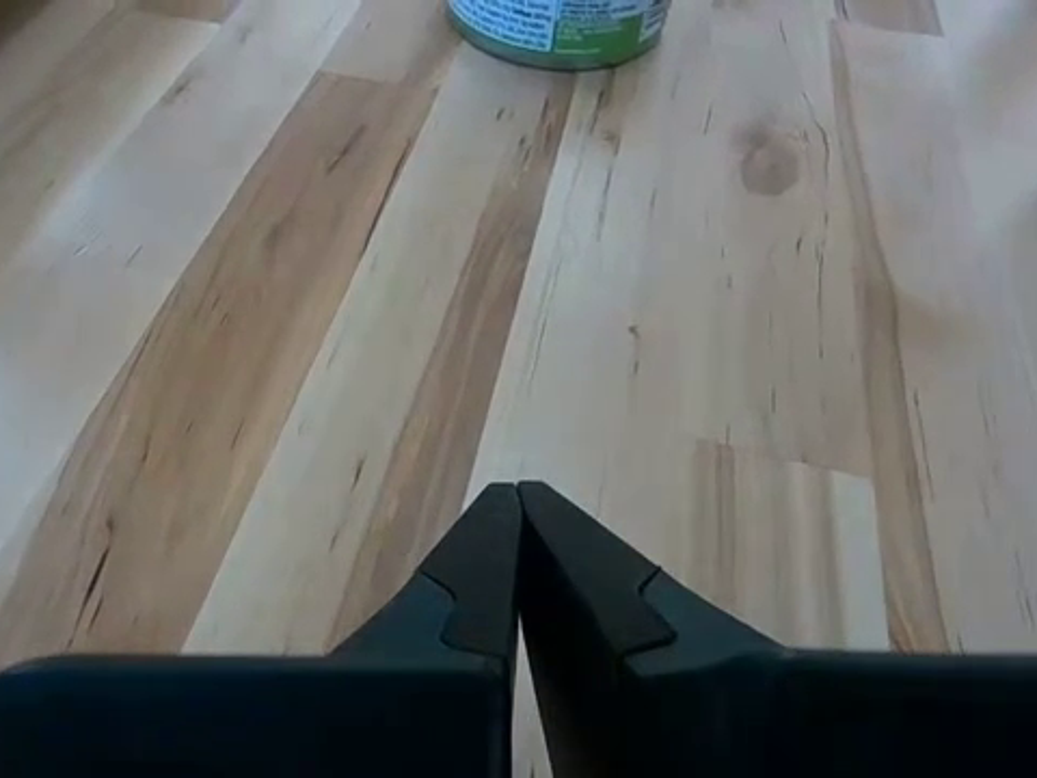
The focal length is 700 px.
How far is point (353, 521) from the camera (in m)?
0.147
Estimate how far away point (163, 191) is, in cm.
20.3
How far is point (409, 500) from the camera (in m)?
0.150
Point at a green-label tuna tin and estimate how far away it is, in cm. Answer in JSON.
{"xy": [547, 33], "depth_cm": 23.2}
